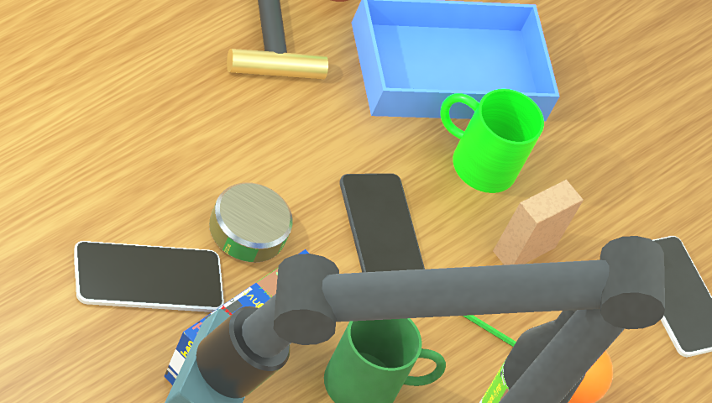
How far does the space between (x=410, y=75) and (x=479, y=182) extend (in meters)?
0.163

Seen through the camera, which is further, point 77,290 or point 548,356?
point 77,290

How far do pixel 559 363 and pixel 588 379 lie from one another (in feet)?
1.774

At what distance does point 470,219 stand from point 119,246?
0.409 metres

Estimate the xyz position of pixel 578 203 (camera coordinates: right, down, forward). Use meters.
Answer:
(0.241, 0.002, 3.086)

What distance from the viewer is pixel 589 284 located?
7.777 feet

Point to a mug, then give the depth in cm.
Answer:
(494,138), 310.7 cm

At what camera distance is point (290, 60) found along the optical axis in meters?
3.175

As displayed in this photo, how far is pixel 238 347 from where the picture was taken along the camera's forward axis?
96.86 inches

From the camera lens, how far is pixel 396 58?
325.1 centimetres

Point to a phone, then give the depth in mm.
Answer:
(148,276), 2974 mm

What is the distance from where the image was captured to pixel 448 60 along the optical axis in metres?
3.272

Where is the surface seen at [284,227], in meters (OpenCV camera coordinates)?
(-0.076, 0.028, 3.026)

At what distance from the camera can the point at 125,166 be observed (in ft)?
10.034

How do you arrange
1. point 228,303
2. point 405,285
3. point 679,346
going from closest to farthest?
point 405,285, point 228,303, point 679,346

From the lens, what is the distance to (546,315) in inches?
122.12

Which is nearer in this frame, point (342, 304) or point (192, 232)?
point (342, 304)

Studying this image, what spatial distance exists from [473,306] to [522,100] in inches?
31.20

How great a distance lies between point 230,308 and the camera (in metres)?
2.883
